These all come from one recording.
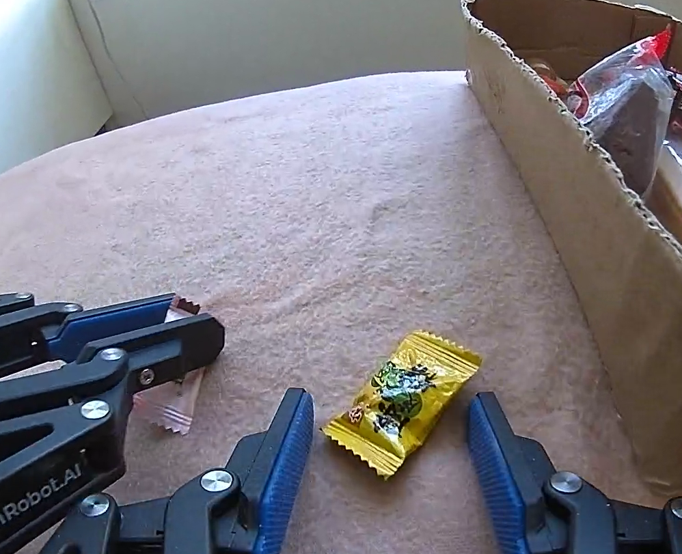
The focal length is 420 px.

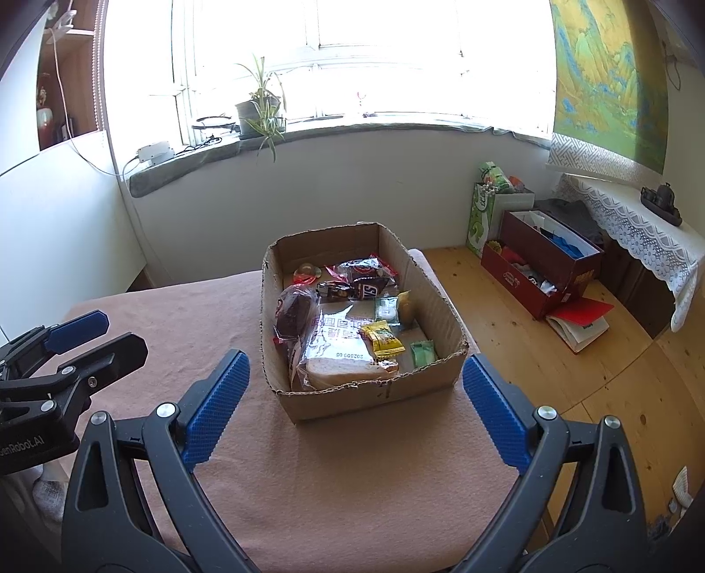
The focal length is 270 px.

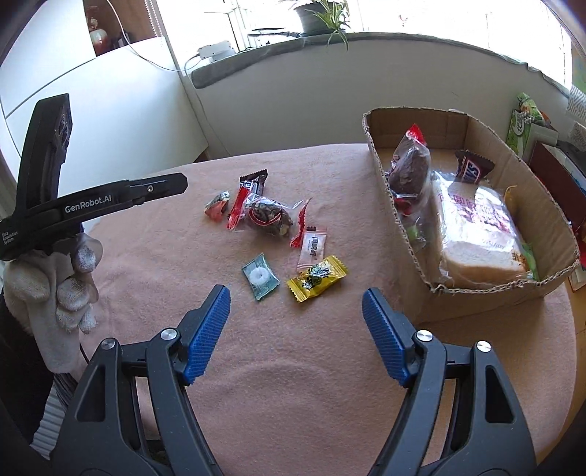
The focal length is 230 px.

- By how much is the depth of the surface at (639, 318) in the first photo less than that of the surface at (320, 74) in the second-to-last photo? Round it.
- 104 cm
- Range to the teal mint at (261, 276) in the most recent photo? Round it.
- 20 cm
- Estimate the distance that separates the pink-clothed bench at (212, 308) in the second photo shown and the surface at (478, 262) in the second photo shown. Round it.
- 81 cm
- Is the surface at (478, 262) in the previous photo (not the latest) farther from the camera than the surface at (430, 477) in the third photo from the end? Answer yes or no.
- yes
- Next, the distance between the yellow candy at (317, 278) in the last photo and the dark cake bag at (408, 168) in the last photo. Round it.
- 12 cm
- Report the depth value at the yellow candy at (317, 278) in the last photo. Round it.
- 18 cm
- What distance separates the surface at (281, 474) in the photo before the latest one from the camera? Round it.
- 18 cm
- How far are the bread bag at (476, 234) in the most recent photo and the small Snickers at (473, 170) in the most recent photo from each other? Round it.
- 8 cm
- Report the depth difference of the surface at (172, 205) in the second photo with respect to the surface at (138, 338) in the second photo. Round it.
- 59 cm
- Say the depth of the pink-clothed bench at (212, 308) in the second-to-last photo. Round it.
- 36 cm
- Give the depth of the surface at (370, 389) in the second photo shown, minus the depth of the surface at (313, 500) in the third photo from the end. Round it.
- 8 cm
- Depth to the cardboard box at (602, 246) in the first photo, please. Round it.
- 10 cm
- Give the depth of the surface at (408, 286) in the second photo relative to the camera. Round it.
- 33 cm
